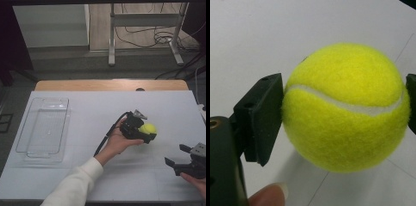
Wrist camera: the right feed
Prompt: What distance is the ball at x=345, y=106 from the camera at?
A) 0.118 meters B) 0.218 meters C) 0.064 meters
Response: C

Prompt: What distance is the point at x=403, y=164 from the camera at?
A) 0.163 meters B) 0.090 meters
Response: A

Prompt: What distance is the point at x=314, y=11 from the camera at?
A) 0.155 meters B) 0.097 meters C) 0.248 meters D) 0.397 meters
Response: C

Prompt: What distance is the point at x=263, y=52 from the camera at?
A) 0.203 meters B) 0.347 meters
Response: A

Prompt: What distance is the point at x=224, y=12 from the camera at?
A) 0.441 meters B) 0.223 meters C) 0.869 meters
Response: B

